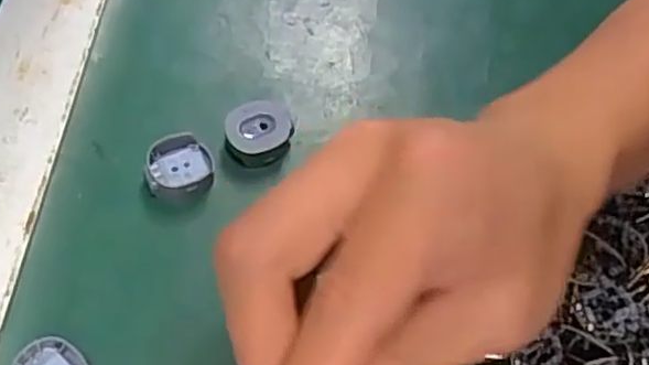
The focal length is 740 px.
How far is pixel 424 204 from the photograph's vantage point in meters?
0.179

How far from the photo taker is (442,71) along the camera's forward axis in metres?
0.354

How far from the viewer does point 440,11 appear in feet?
1.210

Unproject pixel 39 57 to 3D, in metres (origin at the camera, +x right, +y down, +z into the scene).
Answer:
(-0.133, -0.058, 0.330)

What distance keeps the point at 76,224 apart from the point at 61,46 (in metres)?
0.094

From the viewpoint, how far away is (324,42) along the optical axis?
0.355 metres

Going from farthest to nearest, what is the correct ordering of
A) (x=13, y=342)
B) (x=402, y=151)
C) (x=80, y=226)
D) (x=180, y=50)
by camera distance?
(x=180, y=50), (x=80, y=226), (x=13, y=342), (x=402, y=151)

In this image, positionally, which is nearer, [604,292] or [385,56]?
[604,292]

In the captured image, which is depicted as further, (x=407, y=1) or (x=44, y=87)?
(x=407, y=1)

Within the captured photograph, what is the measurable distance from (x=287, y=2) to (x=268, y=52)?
0.106 ft

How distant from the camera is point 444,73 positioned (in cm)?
35.3

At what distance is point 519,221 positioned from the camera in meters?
0.195

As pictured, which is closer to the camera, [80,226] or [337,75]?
[80,226]

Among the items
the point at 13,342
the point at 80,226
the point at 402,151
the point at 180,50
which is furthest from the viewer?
the point at 180,50

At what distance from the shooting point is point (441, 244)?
7.08 inches

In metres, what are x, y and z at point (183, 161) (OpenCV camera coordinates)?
(-0.060, -0.009, 0.307)

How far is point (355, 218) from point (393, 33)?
0.648 ft

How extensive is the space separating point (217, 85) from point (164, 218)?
0.075 meters

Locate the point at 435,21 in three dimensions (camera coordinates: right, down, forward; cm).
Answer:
(5.4, -8.0, 36.5)

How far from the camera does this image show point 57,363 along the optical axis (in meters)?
0.261

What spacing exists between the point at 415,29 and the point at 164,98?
127 millimetres

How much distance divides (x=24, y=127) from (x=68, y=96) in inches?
0.96

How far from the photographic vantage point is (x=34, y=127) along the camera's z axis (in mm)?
313
